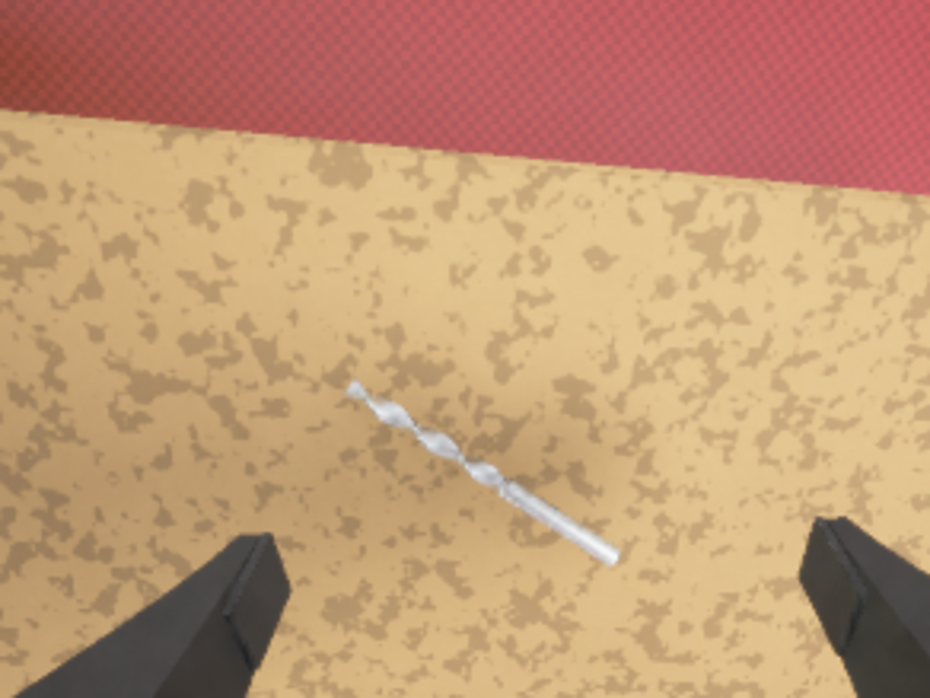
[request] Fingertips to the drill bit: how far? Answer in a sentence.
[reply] The distance separating the drill bit from the fingertips is 3.1cm.
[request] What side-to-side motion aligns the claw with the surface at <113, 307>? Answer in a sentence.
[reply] Compared with the fingertips, the surface at <113, 307> sits off to the side by 9.0cm left.
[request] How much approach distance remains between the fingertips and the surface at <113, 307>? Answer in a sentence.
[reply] Along where the gripper points, the separation between its tips and the surface at <113, 307> is 3.8cm.
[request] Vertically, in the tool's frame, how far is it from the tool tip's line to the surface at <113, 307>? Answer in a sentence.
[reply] According to the wrist camera, the surface at <113, 307> sits relative to the claw's center line at 3.3cm up.
